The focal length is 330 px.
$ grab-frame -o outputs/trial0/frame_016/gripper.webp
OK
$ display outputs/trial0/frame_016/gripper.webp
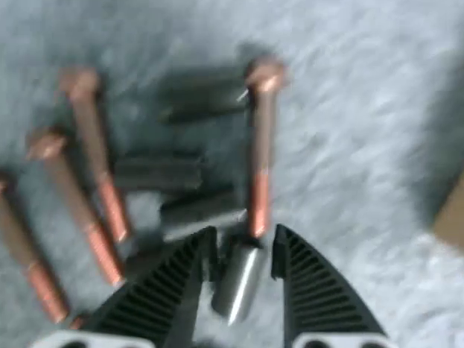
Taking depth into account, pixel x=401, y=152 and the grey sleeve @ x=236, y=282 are 9.2cm apart.
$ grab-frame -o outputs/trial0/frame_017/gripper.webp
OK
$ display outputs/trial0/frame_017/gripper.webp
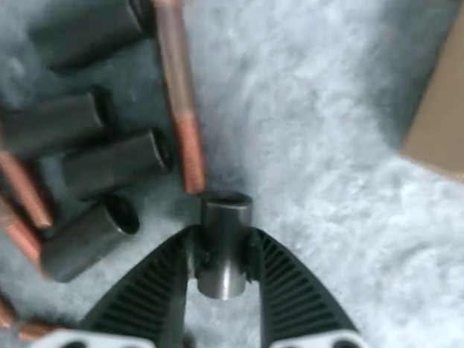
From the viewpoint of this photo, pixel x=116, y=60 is 11.6cm away.
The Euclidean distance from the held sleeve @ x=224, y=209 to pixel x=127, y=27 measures 6.3cm.
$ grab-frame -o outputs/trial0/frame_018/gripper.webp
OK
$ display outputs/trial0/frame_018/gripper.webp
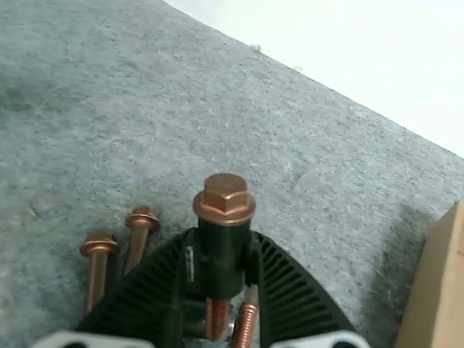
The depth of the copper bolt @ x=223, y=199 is 10.9cm.
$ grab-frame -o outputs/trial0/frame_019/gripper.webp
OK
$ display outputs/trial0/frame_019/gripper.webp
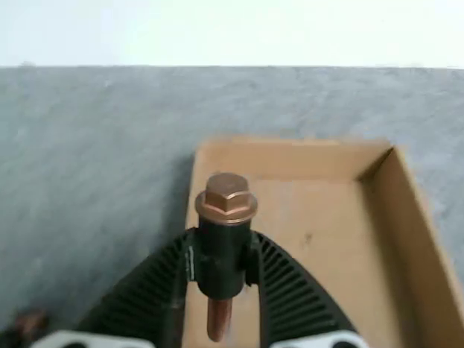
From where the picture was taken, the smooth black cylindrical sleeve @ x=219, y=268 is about 11.8cm away.
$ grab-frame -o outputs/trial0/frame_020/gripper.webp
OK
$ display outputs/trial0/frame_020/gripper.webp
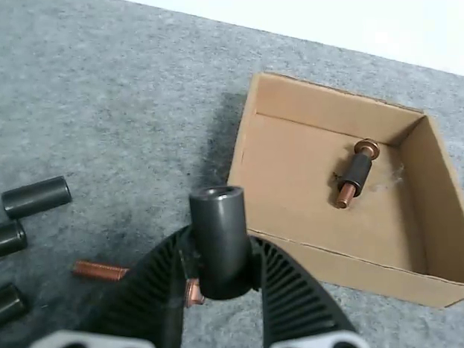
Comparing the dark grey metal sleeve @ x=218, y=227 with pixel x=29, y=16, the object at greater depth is pixel x=29, y=16.
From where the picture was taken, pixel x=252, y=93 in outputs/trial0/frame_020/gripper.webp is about 25.5cm away.
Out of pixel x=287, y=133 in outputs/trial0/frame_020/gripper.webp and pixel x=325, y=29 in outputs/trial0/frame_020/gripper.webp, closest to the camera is pixel x=287, y=133 in outputs/trial0/frame_020/gripper.webp.
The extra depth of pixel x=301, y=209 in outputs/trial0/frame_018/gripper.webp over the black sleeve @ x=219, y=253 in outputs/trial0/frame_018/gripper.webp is 13.8cm.
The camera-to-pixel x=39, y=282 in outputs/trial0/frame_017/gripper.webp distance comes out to 13.8cm.
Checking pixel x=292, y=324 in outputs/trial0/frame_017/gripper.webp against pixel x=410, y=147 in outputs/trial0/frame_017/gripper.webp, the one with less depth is pixel x=292, y=324 in outputs/trial0/frame_017/gripper.webp.
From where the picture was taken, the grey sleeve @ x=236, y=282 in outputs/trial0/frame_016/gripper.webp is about 14.5cm away.
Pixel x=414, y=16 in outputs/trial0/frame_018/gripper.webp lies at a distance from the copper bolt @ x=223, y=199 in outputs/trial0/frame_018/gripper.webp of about 34.7cm.
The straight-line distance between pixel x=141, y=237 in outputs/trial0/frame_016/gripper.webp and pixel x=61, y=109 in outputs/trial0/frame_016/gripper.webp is 6.7cm.
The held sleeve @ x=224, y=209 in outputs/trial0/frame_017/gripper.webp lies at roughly 10.8cm from the camera.
